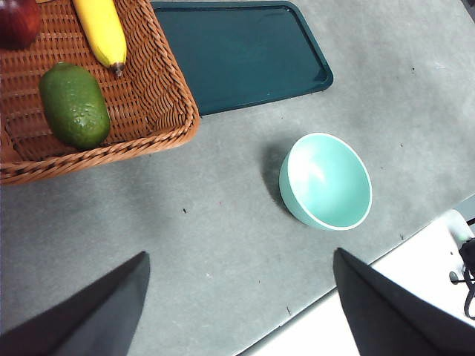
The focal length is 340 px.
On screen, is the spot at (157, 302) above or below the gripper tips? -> below
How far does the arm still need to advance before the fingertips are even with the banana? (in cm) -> 26.8
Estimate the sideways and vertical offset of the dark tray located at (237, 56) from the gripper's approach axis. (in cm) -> 0.8 left and 6.5 up
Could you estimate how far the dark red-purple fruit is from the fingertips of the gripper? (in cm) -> 31.9
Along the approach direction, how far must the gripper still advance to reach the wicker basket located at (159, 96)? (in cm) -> 25.9
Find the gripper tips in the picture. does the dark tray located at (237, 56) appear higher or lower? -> higher
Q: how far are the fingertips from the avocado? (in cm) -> 23.8
